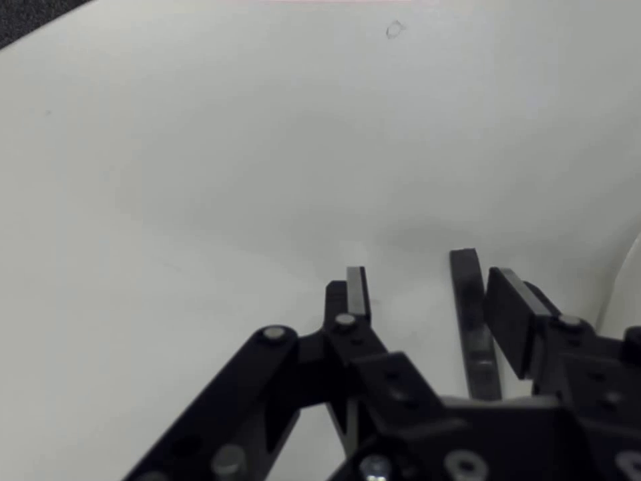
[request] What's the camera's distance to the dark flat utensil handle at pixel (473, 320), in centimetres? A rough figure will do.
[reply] I'd say 17 centimetres.
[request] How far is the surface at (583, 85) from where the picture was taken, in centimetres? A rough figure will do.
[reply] Estimated at 18 centimetres.
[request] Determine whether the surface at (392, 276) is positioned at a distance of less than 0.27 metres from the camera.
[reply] yes
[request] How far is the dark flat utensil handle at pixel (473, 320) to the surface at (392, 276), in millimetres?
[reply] It comes to 34 millimetres.
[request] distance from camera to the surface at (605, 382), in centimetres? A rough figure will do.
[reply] It's about 9 centimetres away.
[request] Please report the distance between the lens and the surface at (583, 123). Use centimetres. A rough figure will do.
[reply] I'd say 18 centimetres.
